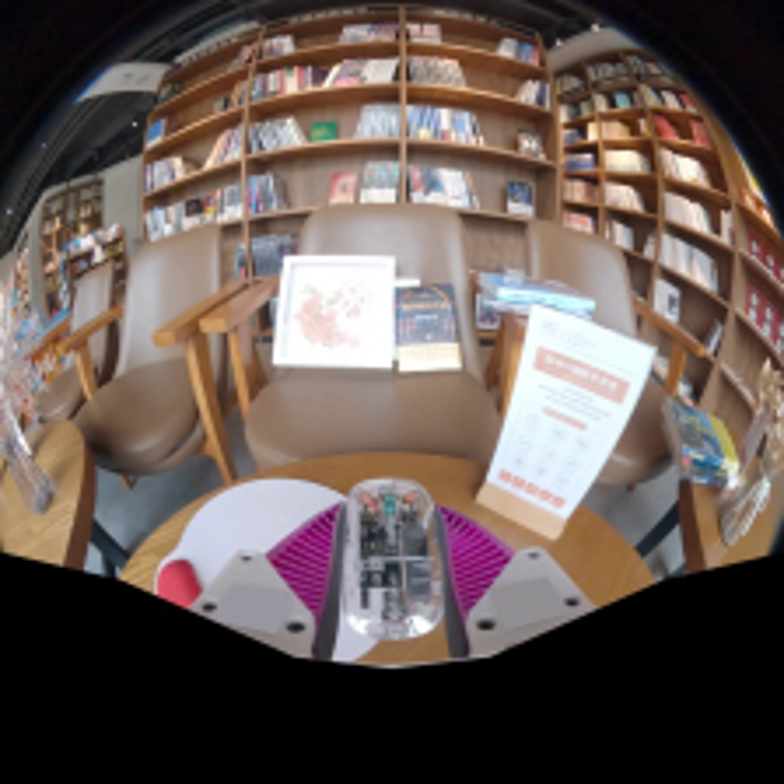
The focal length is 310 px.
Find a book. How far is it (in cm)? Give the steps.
Position in the image: (425, 316)
Endpoints: (428, 288), (428, 369)
Size in the image = 369 − 288 = 81 px
True size ≈ 20.7 cm
Distance from the camera = focal length × true size ÷ size in the image = 310 × 20.7 ÷ 81 = 79.2 cm
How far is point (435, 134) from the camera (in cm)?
115.9
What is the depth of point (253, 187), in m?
1.31
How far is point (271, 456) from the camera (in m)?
0.51
